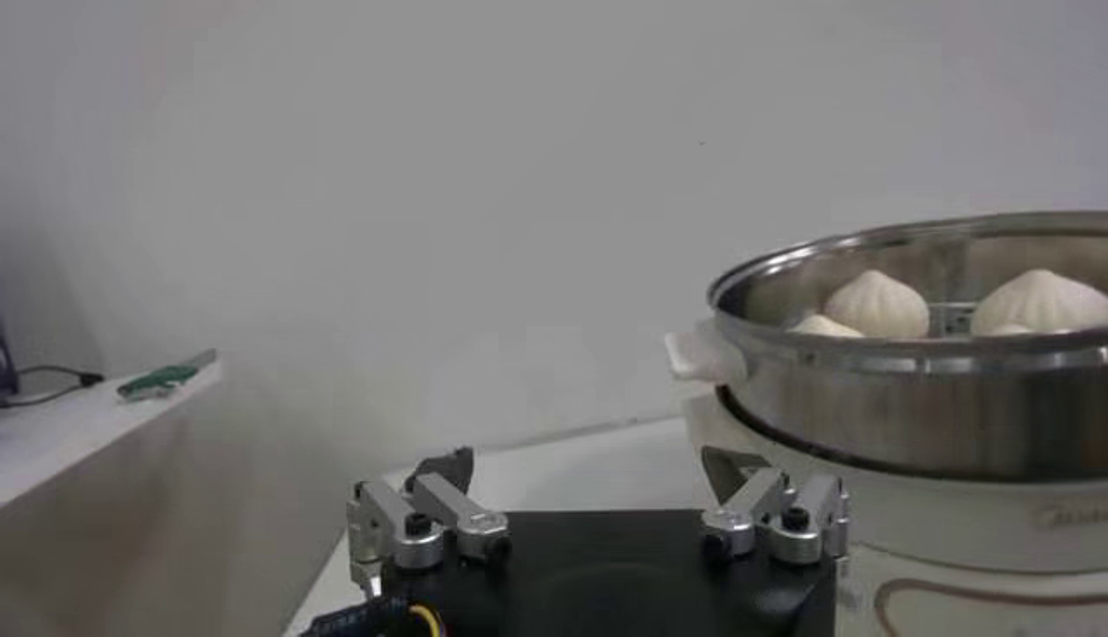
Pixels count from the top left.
(1) Would you mind estimating how wide the cream-white handle seen at <705, 360> is?
Solution: about 4.1 cm
